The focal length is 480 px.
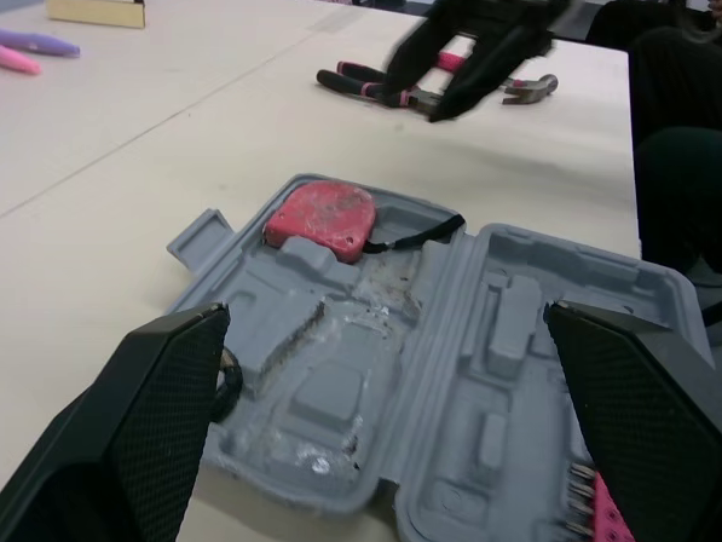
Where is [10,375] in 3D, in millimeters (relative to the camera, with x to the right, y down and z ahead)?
(-163, 49, 215)

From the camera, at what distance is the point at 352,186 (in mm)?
309

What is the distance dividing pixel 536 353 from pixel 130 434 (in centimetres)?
20.7

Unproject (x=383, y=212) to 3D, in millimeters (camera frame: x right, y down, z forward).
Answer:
(14, -38, 311)

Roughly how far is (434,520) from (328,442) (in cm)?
5.2

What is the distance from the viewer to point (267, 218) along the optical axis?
0.952 ft

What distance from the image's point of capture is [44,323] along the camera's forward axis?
0.238m

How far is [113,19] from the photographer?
61.2 cm

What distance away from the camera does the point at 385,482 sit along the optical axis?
0.183 meters

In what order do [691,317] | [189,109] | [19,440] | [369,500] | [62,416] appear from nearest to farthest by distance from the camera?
[62,416], [369,500], [19,440], [691,317], [189,109]

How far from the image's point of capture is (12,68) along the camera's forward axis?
0.480m

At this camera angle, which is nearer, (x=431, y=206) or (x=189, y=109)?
(x=431, y=206)

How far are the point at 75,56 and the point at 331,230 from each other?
0.443m

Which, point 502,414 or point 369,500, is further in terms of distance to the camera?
point 502,414

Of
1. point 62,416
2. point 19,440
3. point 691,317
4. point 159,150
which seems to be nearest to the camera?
point 62,416

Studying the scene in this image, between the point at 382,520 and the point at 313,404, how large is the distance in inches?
2.13

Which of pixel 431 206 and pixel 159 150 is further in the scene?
pixel 159 150

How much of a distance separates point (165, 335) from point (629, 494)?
77mm

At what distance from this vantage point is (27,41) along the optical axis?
515mm

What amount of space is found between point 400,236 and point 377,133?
161mm

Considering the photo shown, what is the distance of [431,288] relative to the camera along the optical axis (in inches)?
10.20

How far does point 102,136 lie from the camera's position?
39.1 centimetres

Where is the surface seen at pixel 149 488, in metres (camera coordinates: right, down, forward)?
(-0.030, 0.030, 0.065)
